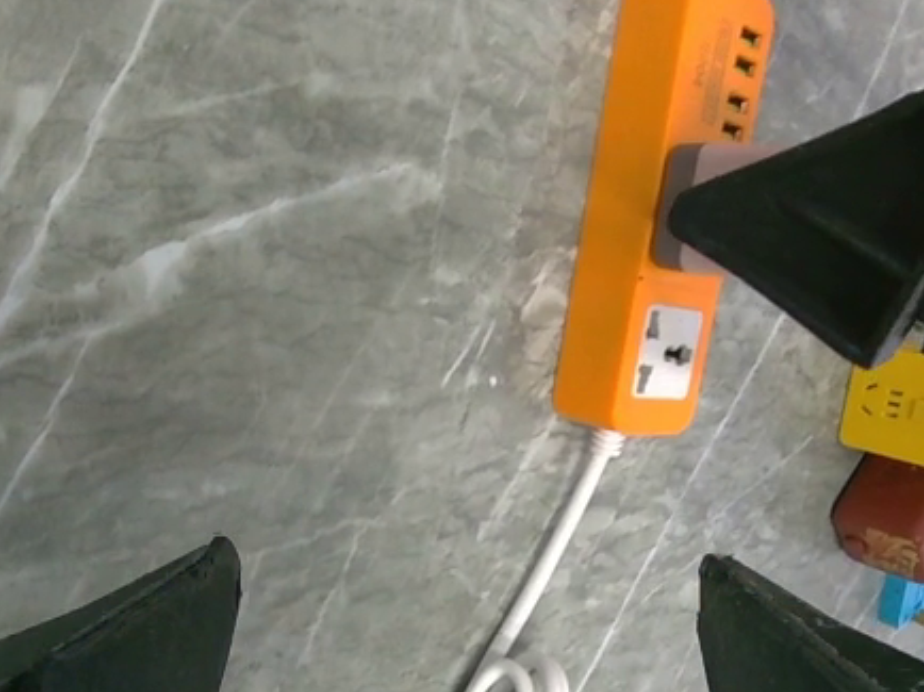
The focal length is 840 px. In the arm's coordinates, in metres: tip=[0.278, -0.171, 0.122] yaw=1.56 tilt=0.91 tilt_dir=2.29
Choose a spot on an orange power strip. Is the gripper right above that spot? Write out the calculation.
Orange power strip: at (695, 26)
Where the gripper would land: (197, 435)
Offset right in the image ≈ 0.163 m
Offset up in the image ≈ 0.115 m
Image right, in the arm's axes = (cos(yaw), sin(yaw)) = (cos(1.56), sin(1.56)) = (0.011, 1.000)
Image up, in the arm's axes = (-sin(yaw), cos(yaw)) = (-1.000, 0.011)
Move = offset right × image right + offset up × image up = 0.163 × (0.011, 1.000) + 0.115 × (-1.000, 0.011) = (-0.113, 0.164) m
Target = tip + move = (0.278, -0.171) + (-0.113, 0.164) = (0.165, -0.007) m
Length of the move = √((-0.113)² + 0.164²) = 0.199 m
Lined up (within 0.02 m)? 0.199 ≥ 0.02, so no
